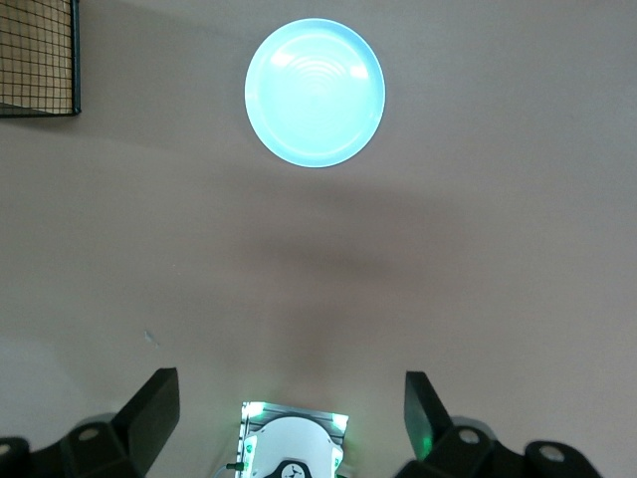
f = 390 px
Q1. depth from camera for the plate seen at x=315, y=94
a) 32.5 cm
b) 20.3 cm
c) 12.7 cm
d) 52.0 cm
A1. d

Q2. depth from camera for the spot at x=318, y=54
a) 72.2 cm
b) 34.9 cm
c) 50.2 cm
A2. c

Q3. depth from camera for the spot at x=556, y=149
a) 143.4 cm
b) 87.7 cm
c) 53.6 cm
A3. c

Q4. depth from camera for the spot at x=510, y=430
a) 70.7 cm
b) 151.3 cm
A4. a

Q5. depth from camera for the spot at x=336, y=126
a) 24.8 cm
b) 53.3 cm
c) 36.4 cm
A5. b

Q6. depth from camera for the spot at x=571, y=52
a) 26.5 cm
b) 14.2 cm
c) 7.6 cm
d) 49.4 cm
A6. d

